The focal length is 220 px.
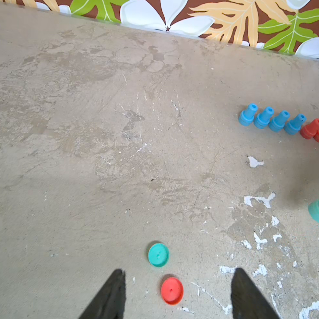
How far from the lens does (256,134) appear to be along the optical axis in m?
0.403

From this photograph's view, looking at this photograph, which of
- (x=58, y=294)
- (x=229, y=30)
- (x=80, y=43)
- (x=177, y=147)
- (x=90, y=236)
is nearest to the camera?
(x=58, y=294)

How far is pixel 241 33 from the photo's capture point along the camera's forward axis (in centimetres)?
56.2

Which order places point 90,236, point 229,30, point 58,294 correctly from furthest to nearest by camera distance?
point 229,30, point 90,236, point 58,294

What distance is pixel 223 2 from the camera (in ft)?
1.643

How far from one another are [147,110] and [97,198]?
6.60 inches

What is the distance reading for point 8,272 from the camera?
24.9cm

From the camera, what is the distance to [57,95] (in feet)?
1.222

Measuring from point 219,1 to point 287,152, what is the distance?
14.46 inches

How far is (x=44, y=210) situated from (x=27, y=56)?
272 millimetres

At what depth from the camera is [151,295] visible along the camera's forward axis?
10.01 inches

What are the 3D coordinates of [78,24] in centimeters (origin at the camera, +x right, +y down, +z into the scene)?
(-16.6, -26.3, 47.2)

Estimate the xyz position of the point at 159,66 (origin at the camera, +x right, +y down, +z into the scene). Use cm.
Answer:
(0.3, -17.9, 45.1)

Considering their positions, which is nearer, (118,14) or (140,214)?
(140,214)

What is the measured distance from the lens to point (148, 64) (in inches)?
17.62

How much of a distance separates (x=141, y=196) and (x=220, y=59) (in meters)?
0.372

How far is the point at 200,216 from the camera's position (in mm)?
308

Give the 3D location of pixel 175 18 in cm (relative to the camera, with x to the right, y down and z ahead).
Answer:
(4.1, -32.3, 53.0)

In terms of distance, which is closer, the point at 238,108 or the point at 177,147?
the point at 177,147

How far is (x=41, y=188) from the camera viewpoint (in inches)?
11.68

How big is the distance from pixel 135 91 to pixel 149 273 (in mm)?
285

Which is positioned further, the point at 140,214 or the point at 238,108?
the point at 238,108

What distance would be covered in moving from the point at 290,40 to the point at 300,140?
335mm
